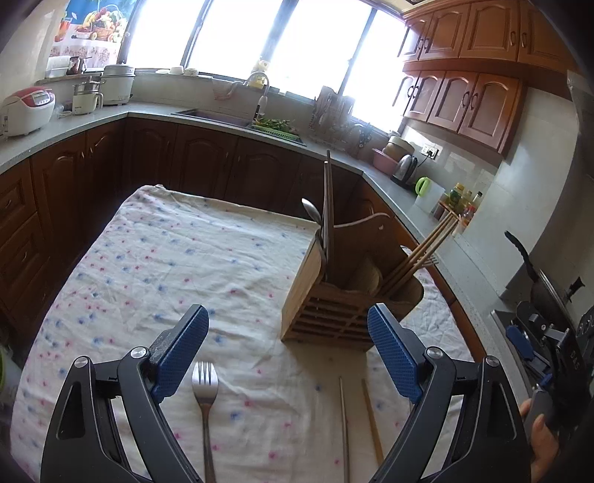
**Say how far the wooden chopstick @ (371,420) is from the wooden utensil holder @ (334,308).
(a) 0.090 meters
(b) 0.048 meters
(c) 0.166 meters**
(c)

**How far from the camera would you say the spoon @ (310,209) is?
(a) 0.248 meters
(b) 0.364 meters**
(a)

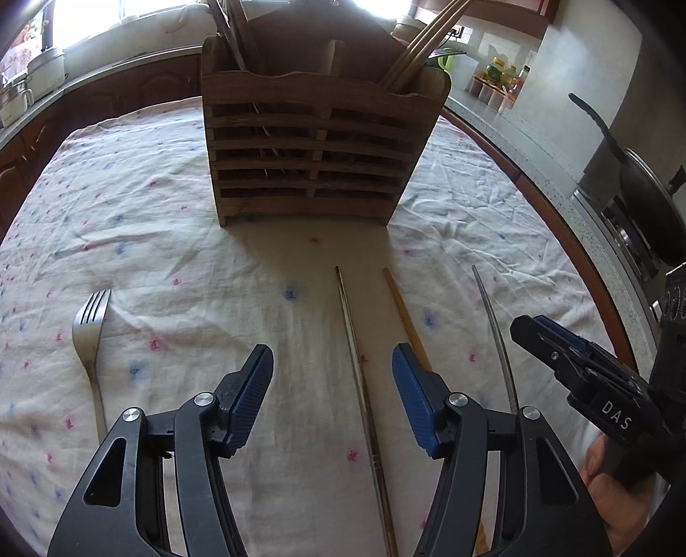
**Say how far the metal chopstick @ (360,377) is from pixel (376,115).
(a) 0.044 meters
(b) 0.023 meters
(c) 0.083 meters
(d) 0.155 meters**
(d)

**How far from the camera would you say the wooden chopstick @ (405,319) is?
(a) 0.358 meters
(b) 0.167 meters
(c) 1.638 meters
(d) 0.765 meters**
(b)

